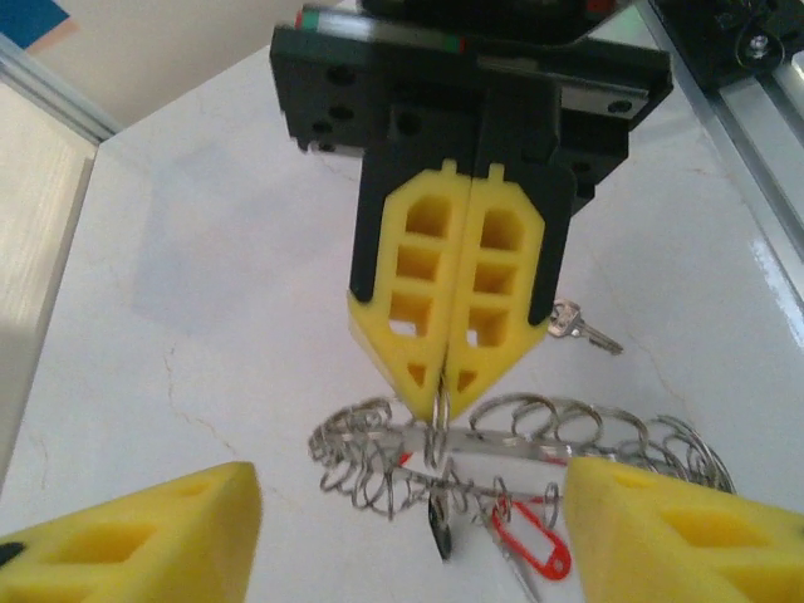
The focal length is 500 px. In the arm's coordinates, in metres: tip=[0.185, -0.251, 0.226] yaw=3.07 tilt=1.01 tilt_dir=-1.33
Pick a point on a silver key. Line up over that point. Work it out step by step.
Silver key: pixel (568, 320)
Where the gripper would land: (591, 532)
Error right in the image ~ 0.008 m, ignoring height (the point only appears left of the landing spot because of the viewpoint)
Error up in the image ~ 0.122 m
Image right, in the arm's axes = (cos(yaw), sin(yaw)) = (cos(3.07), sin(3.07)) = (-0.997, 0.072)
Image up, in the arm's axes = (-sin(yaw), cos(yaw)) = (-0.072, -0.997)
Move = error right * image right + error up * image up = 0.008 * (-0.997, 0.072) + 0.122 * (-0.072, -0.997) = (-0.017, -0.121) m
Goal = tip + move = (0.185, -0.251) + (-0.017, -0.121) = (0.168, -0.372) m
Distance to move = sqrt((-0.017)**2 + (-0.121)**2) = 0.122 m
Already lined up (within 0.02 m)? 0.122 >= 0.02, so no
